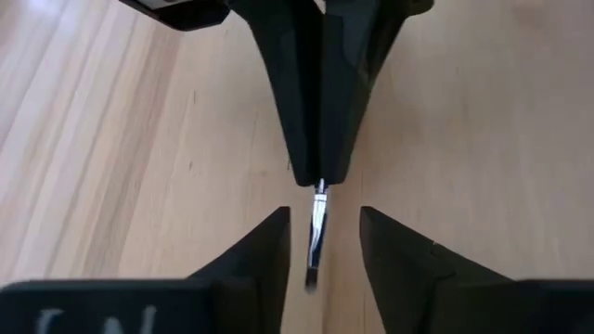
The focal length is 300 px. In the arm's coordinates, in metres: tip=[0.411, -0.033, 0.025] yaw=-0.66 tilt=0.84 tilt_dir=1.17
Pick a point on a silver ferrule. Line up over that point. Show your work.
Silver ferrule: pixel (319, 189)
Where the gripper would land: (327, 222)
Error right in the picture ≈ 0.000 m
Error up in the picture ≈ 0.009 m
Picture right, in the arm's axes = (cos(yaw), sin(yaw)) = (cos(-0.66), sin(-0.66)) = (0.790, -0.613)
Picture up, in the arm's axes = (-sin(yaw), cos(yaw)) = (0.613, 0.790)
Move = error right · picture right + error up · picture up = 0.000 · (0.790, -0.613) + 0.009 · (0.613, 0.790) = (0.006, 0.007) m
Target = tip + move = (0.411, -0.033) + (0.006, 0.007) = (0.417, -0.026) m
Length of the move = √(0.006² + 0.007²) = 0.009 m
Lined up before the move (within 0.02 m)? 0.009 < 0.02, so yes
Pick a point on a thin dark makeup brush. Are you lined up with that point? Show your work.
Thin dark makeup brush: pixel (316, 231)
Where the gripper would land: (327, 222)
Error right in the picture ≈ -0.002 m
Error up in the picture ≈ -0.005 m
Picture right, in the arm's axes = (cos(yaw), sin(yaw)) = (cos(-0.66), sin(-0.66)) = (0.790, -0.613)
Picture up, in the arm's axes = (-sin(yaw), cos(yaw)) = (0.613, 0.790)
Move = error right · picture right + error up · picture up = -0.002 · (0.790, -0.613) + (-0.005) · (0.613, 0.790) = (-0.005, -0.003) m
Target = tip + move = (0.411, -0.033) + (-0.005, -0.003) = (0.406, -0.036) m
Length of the move = √((-0.005)² + (-0.003)²) = 0.006 m
Lined up (within 0.02 m)? 0.006 < 0.02, so yes
